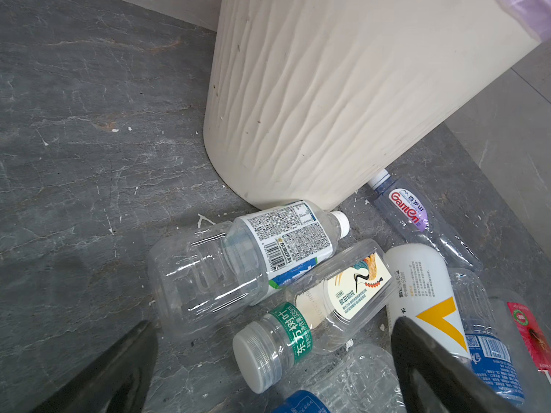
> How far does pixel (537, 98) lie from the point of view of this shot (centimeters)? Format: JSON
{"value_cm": 60.1}
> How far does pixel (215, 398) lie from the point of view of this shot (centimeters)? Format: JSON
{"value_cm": 18.9}
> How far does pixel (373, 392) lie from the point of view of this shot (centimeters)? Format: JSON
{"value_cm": 22.7}
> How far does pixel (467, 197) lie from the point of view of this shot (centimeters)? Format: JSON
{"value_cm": 54.1}
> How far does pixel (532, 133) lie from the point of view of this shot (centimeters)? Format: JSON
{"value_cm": 61.3}
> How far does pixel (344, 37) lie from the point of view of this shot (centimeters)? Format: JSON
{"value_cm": 13.9}
